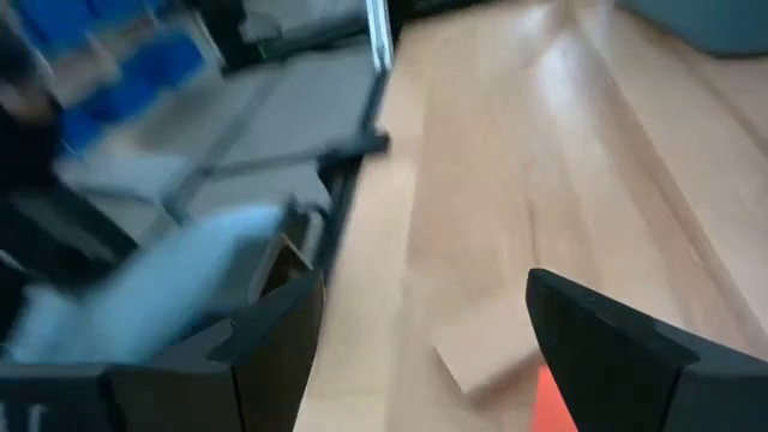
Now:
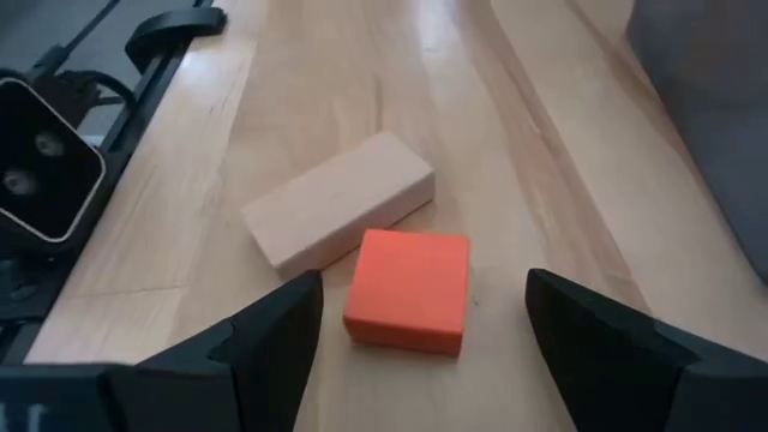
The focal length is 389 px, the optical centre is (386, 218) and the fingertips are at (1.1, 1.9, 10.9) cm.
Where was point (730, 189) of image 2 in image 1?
out of view
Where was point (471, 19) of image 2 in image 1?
[614, 131]
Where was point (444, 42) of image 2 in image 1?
[589, 158]
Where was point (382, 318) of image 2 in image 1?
out of view
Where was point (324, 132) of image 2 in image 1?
[486, 257]
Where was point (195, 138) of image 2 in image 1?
[378, 258]
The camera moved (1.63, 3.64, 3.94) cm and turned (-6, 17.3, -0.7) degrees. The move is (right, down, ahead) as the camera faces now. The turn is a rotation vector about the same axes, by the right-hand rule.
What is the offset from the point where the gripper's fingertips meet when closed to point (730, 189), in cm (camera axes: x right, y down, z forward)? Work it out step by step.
In image 1: out of view, so can't triangulate
Depth by eye ≈ 12.6 cm
Right of the camera ≈ 11.3 cm
Down from the camera ≈ -1.0 cm
From the fingertips = (right, down, depth) - fingertips = (11.3, -1.0, 12.6) - (1.1, 1.9, 10.9) = (10.2, -2.9, 1.7) cm
Between the fingers? no
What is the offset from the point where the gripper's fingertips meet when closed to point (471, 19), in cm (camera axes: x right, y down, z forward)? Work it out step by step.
In image 1: (614, 131)
Lens distortion: small
Corrected for the turn = (614, 131) rotated by (6, -17.3, 0.7) degrees = (481, 102)
Shift in y = 102 - 19 = 83 px
Pixels from centre = 102 - 218 = -116 px
Depth = (focal length · move down - pixels from centre · move ahead) / shift = (389 · 3.64 - (-116) · 3.94) / 83 = (1415.96 - (-457.04)) / 83 = 1873 / 83 = 22.6 cm
Right of the camera = (x - centre x) · depth / focal length = (471 - 386) · 22.6 / 389 = 4.9 cm
Down from the camera = (y - centre y) · depth / focal length = (19 - 218) · 22.6 / 389 = -11.6 cm
From the fingertips = (right, down, depth) - fingertips = (4.9, -11.6, 22.6) - (1.1, 1.9, 10.9) = (3.8, -13.5, 11.7) cm
Between the fingers? no
